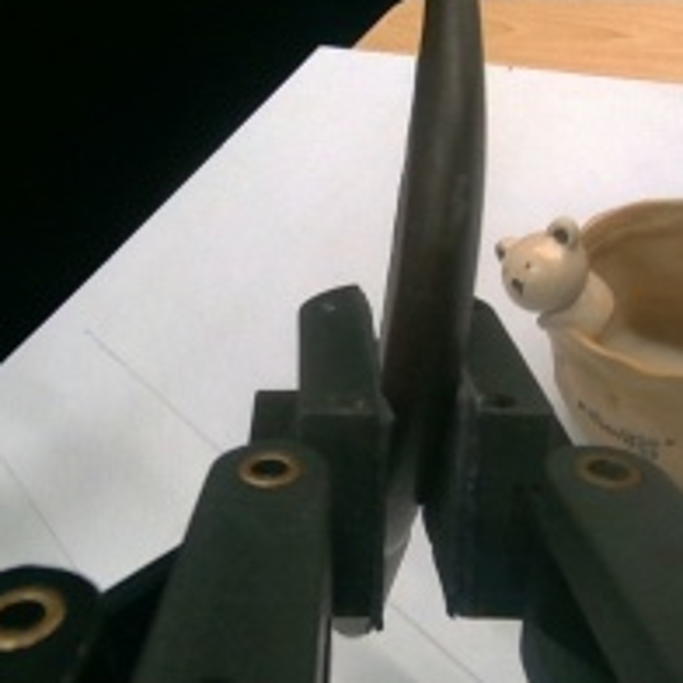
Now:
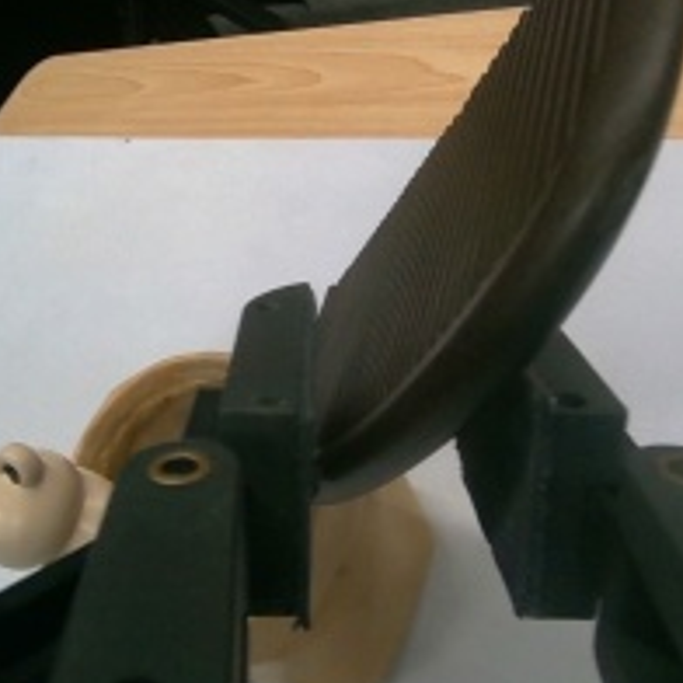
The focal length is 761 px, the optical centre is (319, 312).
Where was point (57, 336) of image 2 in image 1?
hidden
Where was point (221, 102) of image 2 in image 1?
[595, 51]
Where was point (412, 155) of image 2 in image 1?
out of view
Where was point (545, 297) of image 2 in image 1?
on the gripper
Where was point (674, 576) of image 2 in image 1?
on the gripper
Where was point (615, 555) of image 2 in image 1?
on the gripper
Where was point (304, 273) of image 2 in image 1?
out of view
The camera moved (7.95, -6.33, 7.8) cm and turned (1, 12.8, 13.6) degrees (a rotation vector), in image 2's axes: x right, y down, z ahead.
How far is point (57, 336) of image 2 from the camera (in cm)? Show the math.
In image 1: hidden, so can't triangulate
Depth: about 35.3 cm
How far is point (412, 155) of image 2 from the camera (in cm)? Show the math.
In image 1: out of view, so can't triangulate
Depth: about 30.7 cm
